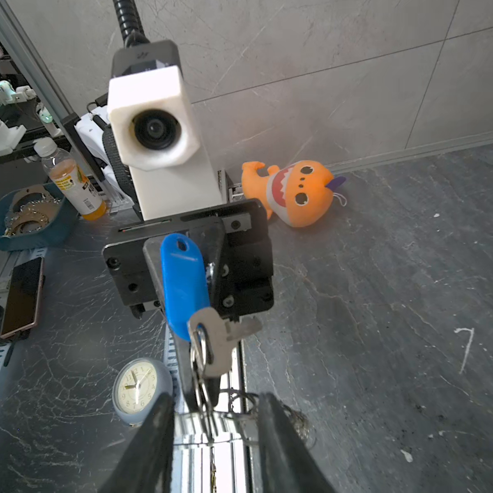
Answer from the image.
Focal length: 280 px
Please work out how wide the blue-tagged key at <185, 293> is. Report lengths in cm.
Roughly 2.0 cm.
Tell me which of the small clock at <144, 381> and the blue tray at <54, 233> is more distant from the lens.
The blue tray is more distant.
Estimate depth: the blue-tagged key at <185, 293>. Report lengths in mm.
Its depth is about 125 mm.
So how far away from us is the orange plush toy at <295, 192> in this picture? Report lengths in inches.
It's 19.7 in away.
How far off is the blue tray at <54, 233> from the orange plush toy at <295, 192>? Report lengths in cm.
That's roughly 55.0 cm.
